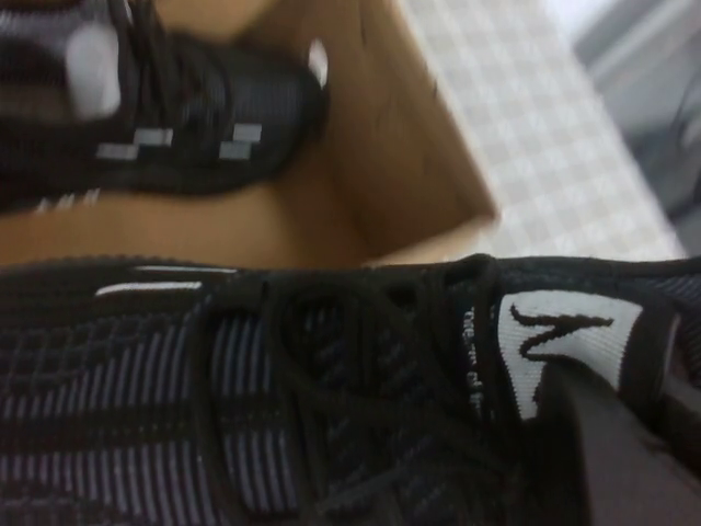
How far is the point at (552, 16) from me, looking through this camera, in cm? 74.7 centimeters
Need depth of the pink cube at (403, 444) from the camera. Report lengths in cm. This image doesn't seem to have a pink cube in it.
Of the box at (405, 166) and the point at (608, 249), which is a longer way from the camera? The point at (608, 249)
Give the depth of the point at (330, 161) relative to the camera. Report lengths in cm. 49.5 centimeters
